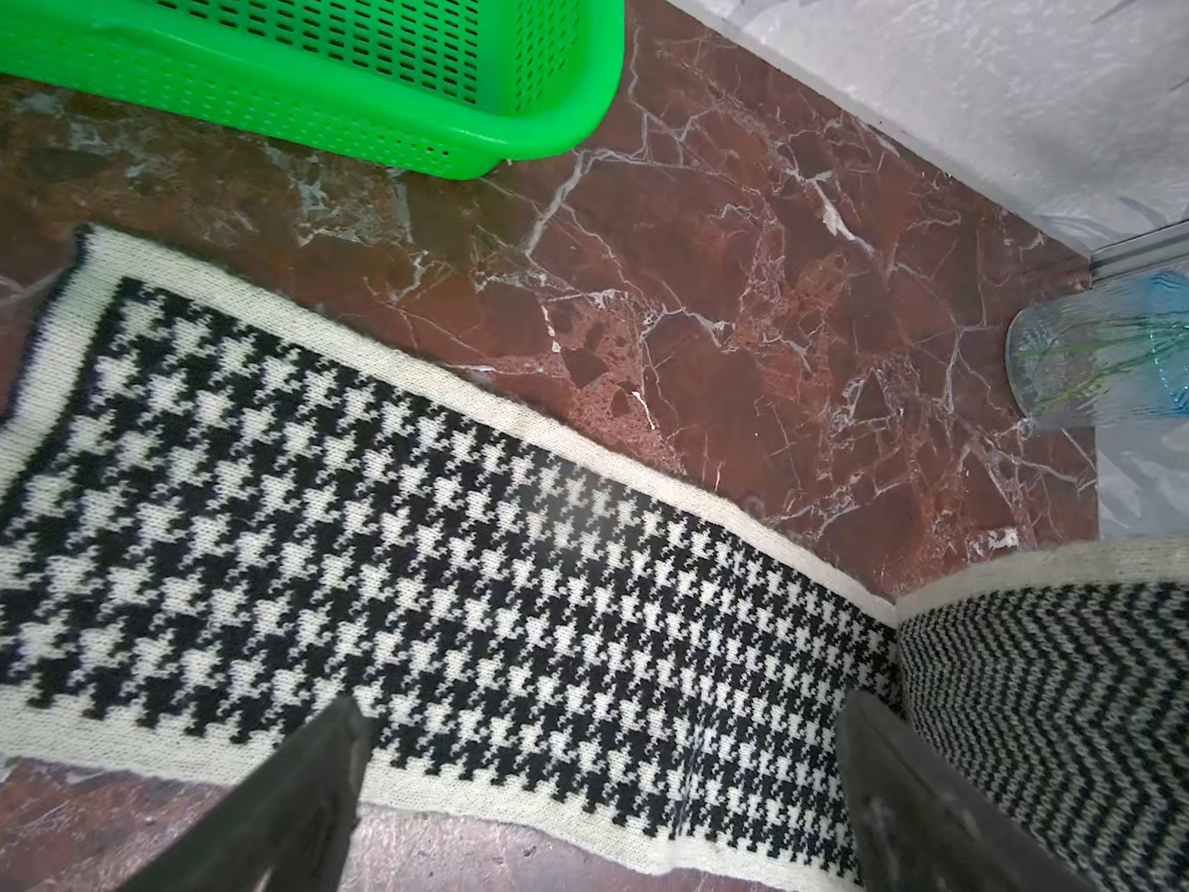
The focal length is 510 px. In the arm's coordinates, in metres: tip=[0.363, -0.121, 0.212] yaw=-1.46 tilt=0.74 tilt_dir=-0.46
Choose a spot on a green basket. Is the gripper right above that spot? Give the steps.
Green basket: pixel (444, 78)
Spot straight below the gripper: (436, 584)
Offset right in the picture ~ -0.008 m
Offset up in the picture ~ 0.265 m
Picture right, in the arm's axes = (cos(yaw), sin(yaw)) = (cos(-1.46), sin(-1.46)) = (0.111, -0.994)
Picture up, in the arm's axes = (-sin(yaw), cos(yaw)) = (0.994, 0.111)
Move = offset right * picture right + offset up * picture up = -0.008 * (0.111, -0.994) + 0.265 * (0.994, 0.111) = (0.263, 0.037) m
Goal = tip + move = (0.363, -0.121) + (0.263, 0.037) = (0.626, -0.084) m
Length of the move = sqrt(0.263**2 + 0.037**2) = 0.266 m
Lined up (within 0.02 m)? 0.266 >= 0.02, so no
